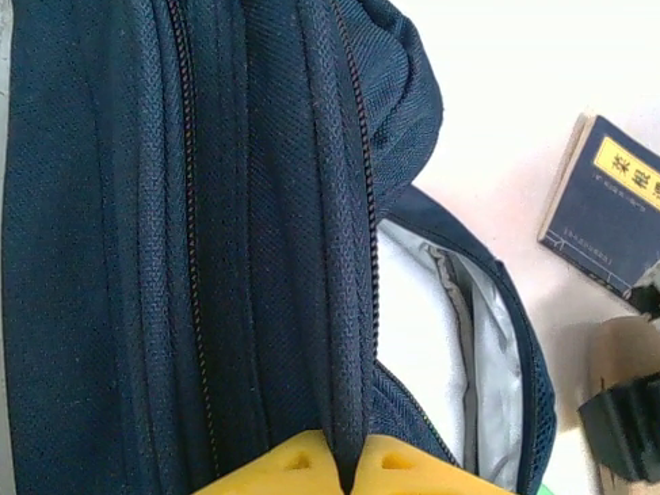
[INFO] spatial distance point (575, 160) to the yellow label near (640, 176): 6.4 cm
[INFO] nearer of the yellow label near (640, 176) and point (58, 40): Point (58, 40)
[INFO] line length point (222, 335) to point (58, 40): 7.6 cm
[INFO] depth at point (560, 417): 39.0 cm
